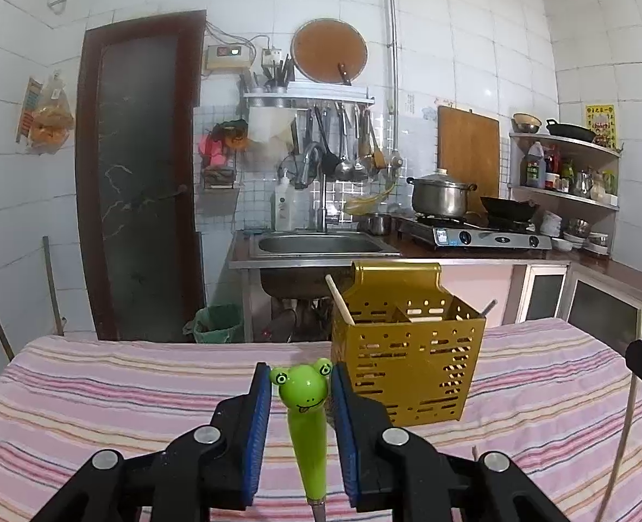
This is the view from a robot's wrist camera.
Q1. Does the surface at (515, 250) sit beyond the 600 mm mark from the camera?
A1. Yes.

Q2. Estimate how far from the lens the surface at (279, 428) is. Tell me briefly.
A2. Close to 322 mm.

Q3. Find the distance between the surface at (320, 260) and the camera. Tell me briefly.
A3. 1049 mm from the camera.

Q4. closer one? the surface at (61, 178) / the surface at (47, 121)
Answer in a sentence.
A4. It looks like the surface at (47, 121) is nearer.

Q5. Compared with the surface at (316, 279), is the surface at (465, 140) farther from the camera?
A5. Yes.

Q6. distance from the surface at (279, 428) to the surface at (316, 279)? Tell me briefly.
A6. ~840 mm

